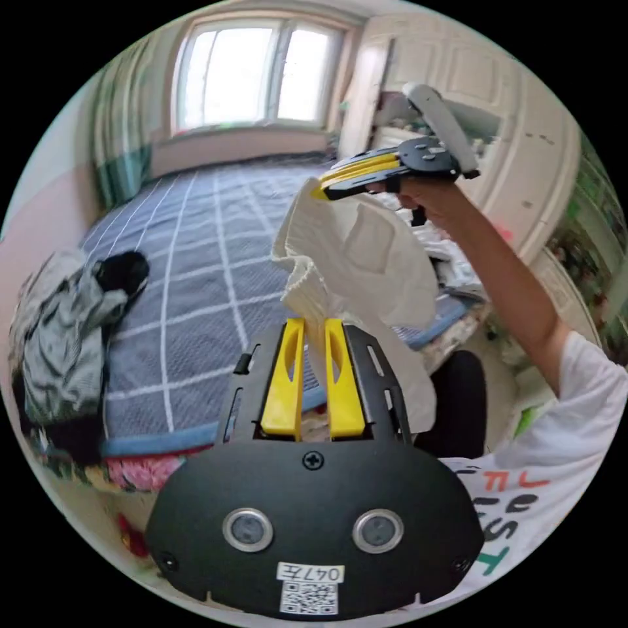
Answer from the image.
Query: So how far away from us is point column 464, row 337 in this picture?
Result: 47.8 centimeters, roughly.
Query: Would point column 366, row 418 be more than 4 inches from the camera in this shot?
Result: nope
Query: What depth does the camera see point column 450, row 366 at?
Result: 40.6 centimeters, roughly.
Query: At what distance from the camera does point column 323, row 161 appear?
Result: It's roughly 144.4 centimeters from the lens.
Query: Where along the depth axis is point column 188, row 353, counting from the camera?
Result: Somewhere near 29.9 centimeters.
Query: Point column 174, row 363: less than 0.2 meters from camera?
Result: nope
